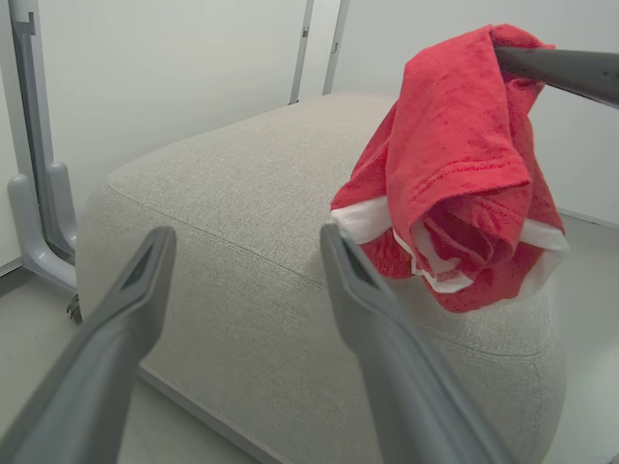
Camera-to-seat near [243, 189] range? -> approximately 43.4 cm
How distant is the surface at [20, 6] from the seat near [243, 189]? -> approximately 47.3 cm
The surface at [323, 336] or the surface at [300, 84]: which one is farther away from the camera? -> the surface at [300, 84]
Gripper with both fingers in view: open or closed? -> Open
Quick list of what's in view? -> Cloth, padded seat, gripper fingers, dark bar, white panels, metal frame legs, floor
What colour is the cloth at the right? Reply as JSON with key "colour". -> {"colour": "red and white"}
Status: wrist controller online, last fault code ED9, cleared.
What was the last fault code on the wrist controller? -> The last fault code was ED9.
